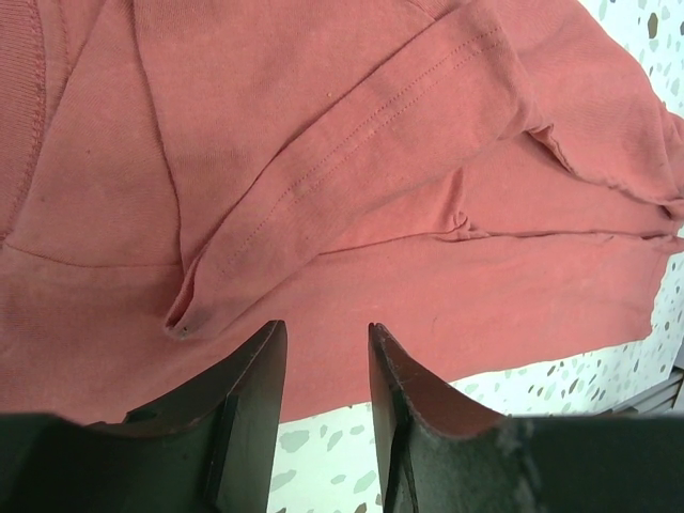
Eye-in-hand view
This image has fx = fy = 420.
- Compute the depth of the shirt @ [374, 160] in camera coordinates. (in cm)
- 18.3 cm.
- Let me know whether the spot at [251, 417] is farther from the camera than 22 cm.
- No.
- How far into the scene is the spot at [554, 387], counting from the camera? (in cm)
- Estimated at 42.0 cm.
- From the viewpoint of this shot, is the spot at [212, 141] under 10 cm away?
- No.
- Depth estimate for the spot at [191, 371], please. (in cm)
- Around 18.7 cm.
